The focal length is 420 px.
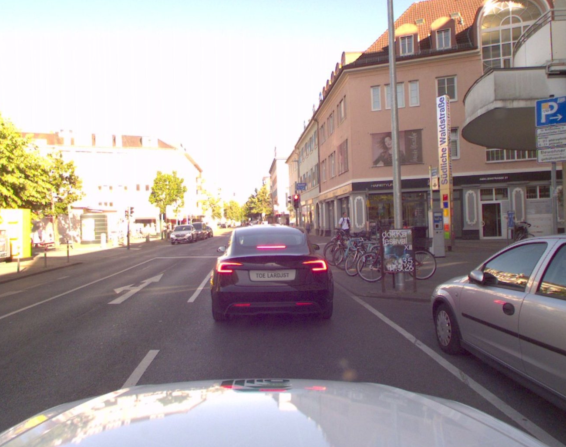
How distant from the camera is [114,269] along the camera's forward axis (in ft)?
48.5

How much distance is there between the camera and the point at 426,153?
26.5m

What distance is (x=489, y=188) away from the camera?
25.8 meters

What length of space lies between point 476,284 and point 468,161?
78.0ft

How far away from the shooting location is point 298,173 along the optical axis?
56.8 m

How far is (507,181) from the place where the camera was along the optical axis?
25335 mm

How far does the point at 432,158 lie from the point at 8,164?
2332 cm

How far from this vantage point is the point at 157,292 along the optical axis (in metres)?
9.29

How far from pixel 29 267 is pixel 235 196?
48.8m

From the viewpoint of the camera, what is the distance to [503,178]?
2530 cm

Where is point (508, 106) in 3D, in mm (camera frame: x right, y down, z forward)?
(4579, -2380, 9086)

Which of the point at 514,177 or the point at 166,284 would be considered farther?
the point at 514,177

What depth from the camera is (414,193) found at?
2704 cm

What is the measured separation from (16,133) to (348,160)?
65.0 ft

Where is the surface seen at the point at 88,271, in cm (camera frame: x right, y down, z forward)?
(-708, 170, 1471)

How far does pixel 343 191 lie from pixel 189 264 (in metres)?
16.8

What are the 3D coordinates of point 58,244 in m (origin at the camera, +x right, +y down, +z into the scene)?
(-18.20, 1.68, 32.67)

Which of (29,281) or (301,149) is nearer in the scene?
(29,281)

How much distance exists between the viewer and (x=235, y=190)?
211 feet

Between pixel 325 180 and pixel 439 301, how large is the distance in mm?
33636

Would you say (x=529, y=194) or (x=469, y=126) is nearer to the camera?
(x=469, y=126)

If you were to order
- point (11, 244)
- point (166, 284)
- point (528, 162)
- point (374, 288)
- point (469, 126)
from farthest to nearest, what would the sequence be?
point (528, 162) → point (11, 244) → point (469, 126) → point (166, 284) → point (374, 288)

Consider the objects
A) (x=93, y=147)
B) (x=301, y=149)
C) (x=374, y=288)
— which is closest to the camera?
(x=374, y=288)
